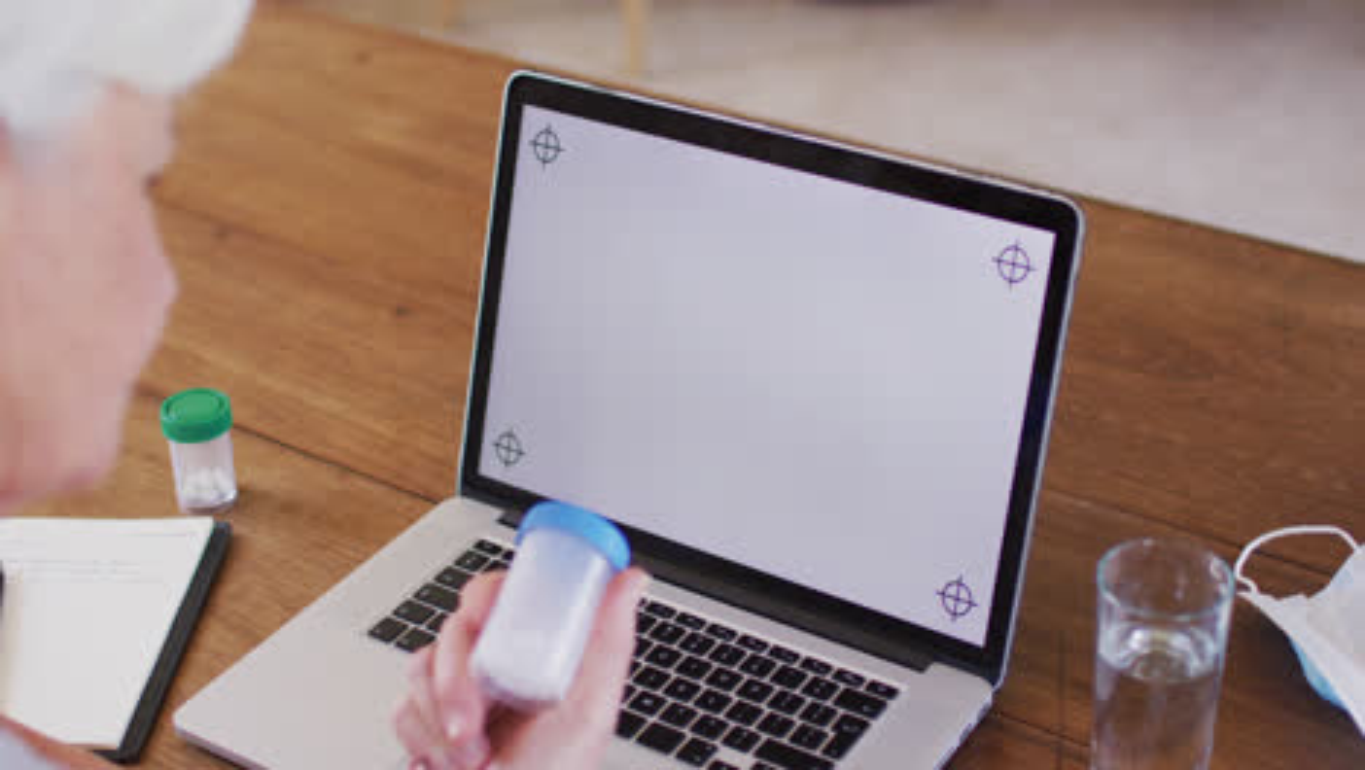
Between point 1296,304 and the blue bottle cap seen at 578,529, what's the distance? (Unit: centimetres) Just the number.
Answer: 64
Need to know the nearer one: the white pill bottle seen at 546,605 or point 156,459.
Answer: white pill bottle seen at 546,605
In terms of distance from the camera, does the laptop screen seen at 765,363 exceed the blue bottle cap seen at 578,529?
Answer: Yes
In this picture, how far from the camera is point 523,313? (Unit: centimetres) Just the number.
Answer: 130
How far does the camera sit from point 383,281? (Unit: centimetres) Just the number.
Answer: 154
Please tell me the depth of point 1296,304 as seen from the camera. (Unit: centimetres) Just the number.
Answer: 148
